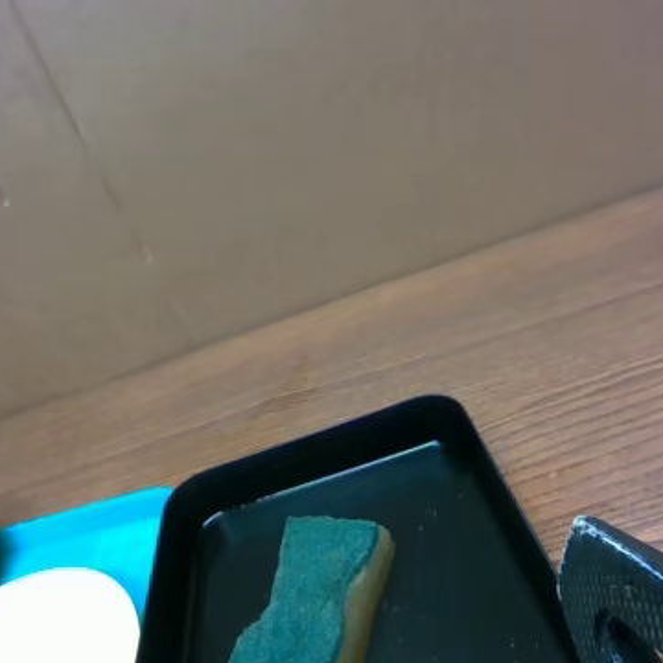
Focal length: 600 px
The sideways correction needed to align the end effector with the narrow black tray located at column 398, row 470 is 7.4 centimetres right.
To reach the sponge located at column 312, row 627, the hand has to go right.
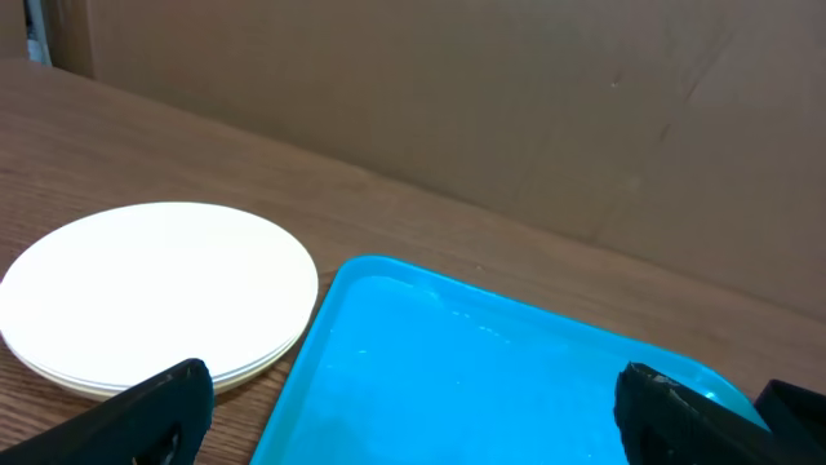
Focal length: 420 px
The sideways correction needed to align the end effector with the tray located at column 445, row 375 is 2.4 centimetres right.
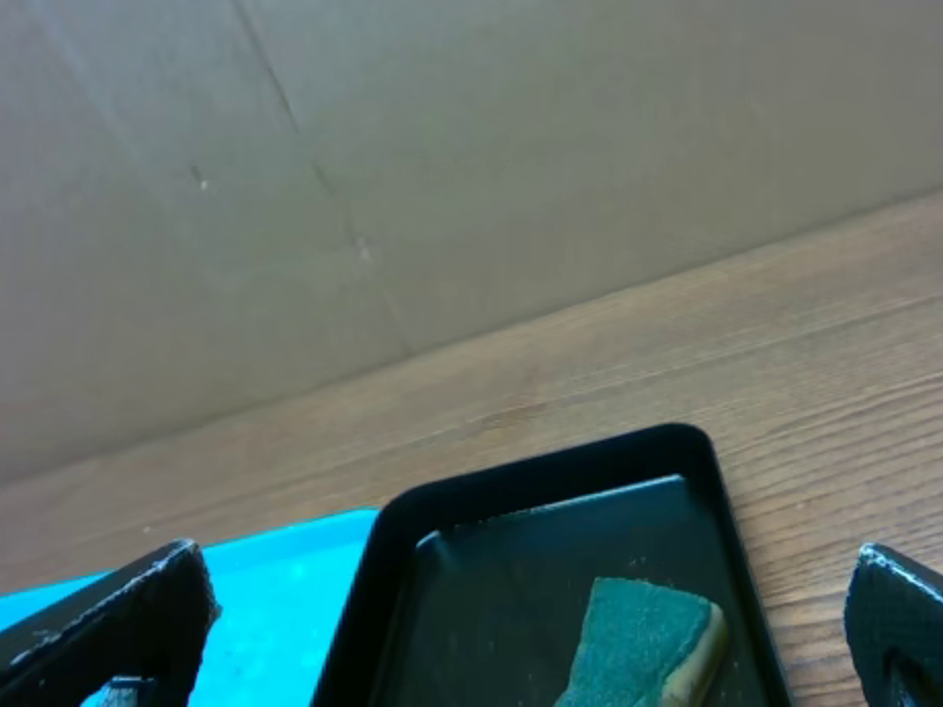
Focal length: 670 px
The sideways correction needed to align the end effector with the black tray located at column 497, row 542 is 1.7 centimetres left.
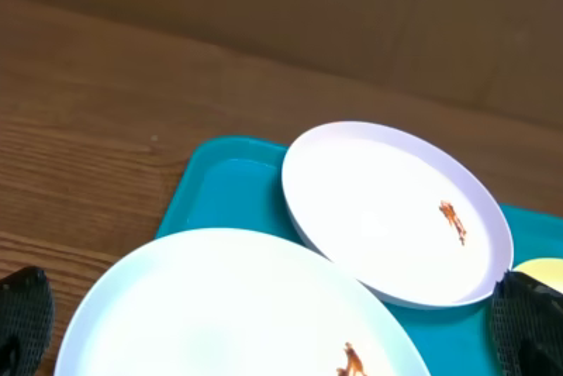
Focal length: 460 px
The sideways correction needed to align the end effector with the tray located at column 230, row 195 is 3.4 centimetres left.
